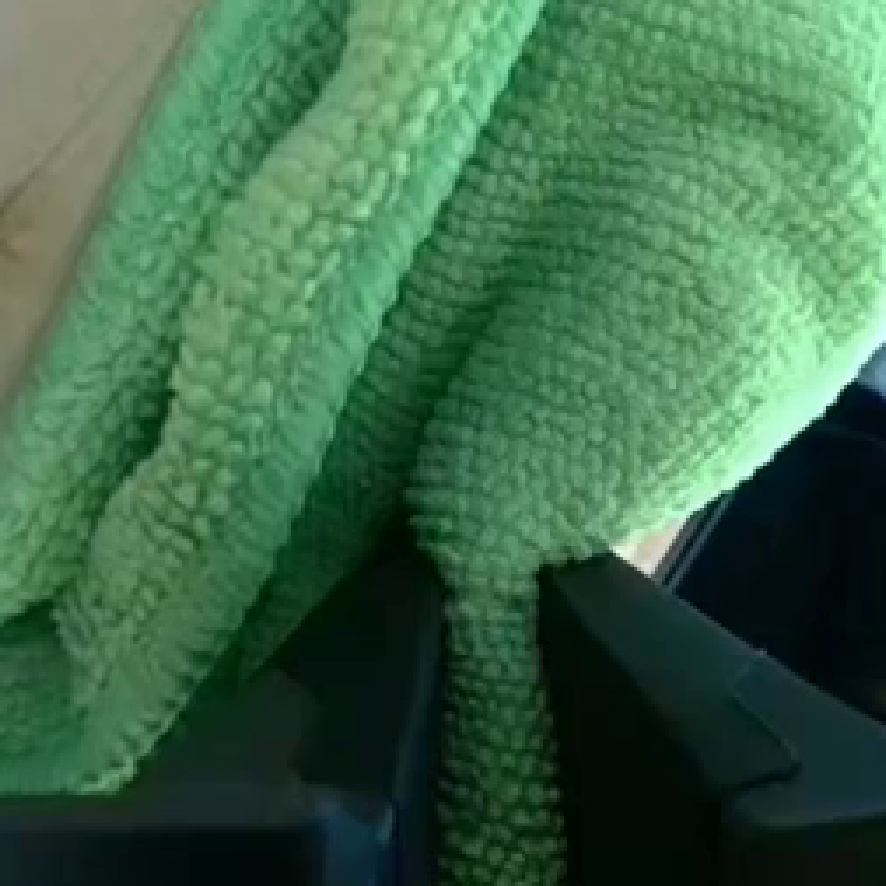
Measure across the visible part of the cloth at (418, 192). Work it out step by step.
Actual span ≈ 6.2 cm
Edges: (176, 58), (816, 413)
Span in pixels = √((816 - 176)² + (413 - 58)²) = 732 px
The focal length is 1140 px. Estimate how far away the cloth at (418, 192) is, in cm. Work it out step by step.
Depth = focal length · actual span / span in pixels = 1140 · 6.2 / 732 = 9.7 cm
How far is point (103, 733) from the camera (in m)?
0.095
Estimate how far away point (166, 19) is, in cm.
8.2
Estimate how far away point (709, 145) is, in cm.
9.6
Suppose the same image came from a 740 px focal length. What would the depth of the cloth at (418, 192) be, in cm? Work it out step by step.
Depth = focal length · actual span / span in pixels = 740 · 6.2 / 732 = 6.3 cm
